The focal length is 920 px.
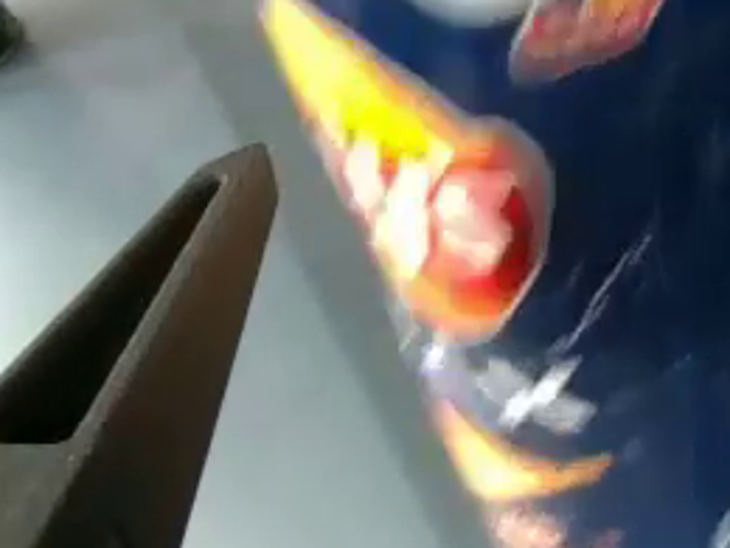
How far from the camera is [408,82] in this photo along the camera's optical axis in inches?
3.66

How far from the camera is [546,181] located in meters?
0.099

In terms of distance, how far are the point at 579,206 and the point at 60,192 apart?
297 millimetres

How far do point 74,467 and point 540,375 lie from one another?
0.217 feet

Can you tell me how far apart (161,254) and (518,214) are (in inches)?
1.54

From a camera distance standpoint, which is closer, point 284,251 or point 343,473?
point 343,473

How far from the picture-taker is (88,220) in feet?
1.165

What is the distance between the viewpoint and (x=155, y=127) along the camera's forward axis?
38.0 centimetres

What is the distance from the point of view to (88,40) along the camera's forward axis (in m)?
0.429

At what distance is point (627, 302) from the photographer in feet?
0.383

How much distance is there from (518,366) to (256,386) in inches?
6.89

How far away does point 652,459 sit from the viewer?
149 millimetres

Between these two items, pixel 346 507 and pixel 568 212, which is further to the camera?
pixel 346 507

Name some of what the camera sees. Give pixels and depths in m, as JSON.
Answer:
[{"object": "blue can", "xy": [585, 237], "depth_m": 0.107}]

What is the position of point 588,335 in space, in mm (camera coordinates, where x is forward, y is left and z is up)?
(121, -30, -8)

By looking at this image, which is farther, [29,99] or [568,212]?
[29,99]

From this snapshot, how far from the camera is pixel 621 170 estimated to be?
0.321ft

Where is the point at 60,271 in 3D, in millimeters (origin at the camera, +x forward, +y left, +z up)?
(343, 99, 2)
